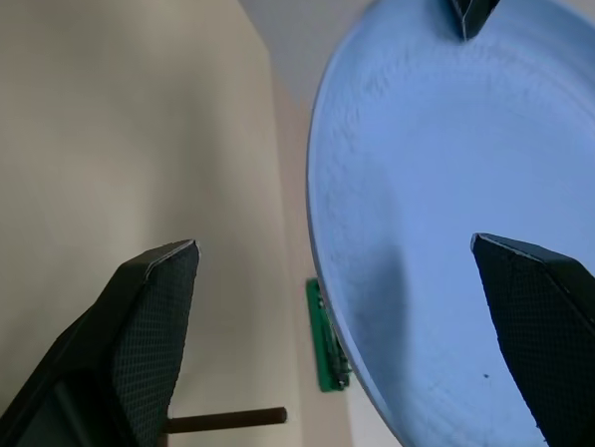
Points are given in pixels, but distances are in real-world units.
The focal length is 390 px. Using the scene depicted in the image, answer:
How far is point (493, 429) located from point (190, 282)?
3.79 inches

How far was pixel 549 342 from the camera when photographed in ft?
0.237

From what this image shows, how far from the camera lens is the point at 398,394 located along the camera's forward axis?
0.106 m

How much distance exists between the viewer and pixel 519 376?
8.2cm

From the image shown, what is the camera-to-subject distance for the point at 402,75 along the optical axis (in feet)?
0.498

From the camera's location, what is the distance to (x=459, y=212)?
5.74 inches

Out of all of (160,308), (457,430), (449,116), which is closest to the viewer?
(160,308)

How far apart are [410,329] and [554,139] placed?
118 mm

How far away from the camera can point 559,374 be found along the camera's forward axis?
0.070m

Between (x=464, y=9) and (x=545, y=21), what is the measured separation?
4.4 cm

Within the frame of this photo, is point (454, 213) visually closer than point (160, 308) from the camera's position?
No

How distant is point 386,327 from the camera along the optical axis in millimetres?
113

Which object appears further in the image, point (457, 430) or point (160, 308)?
point (457, 430)

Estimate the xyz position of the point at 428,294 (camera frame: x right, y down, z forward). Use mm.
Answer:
(41, 23, 124)

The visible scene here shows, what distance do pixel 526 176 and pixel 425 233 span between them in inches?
2.68

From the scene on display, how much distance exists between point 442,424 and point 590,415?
0.052m

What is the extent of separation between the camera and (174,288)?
8.5cm

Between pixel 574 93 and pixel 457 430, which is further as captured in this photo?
pixel 574 93

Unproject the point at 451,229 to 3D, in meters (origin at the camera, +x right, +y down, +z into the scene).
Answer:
(0.055, 0.002, 0.140)

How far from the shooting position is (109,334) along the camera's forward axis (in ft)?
0.200

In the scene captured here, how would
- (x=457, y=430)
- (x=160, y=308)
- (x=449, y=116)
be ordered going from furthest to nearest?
(x=449, y=116) → (x=457, y=430) → (x=160, y=308)

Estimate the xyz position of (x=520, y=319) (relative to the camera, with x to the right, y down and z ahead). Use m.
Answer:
(0.047, 0.020, 0.082)

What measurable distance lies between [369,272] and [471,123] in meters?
0.092
